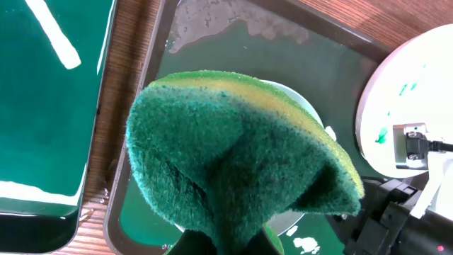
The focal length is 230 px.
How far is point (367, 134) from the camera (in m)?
0.28
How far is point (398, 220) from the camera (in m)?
0.17
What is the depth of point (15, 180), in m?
0.20
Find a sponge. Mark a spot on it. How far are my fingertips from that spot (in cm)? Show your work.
Where the fingertips would meet: pixel (224, 209), depth: about 9.5 cm
Sponge: pixel (233, 163), depth: about 7.0 cm
Forward = object depth - fingertip depth = 7.0 - 9.5 = -2.5 cm
Right of the fingertips: about 0.3 cm
Down from the fingertips: about -2.3 cm
Total distance = sqrt(forward^2 + right^2 + down^2) = sqrt((-2.5)^2 + 0.3^2 + (-2.3)^2) = 3.4 cm
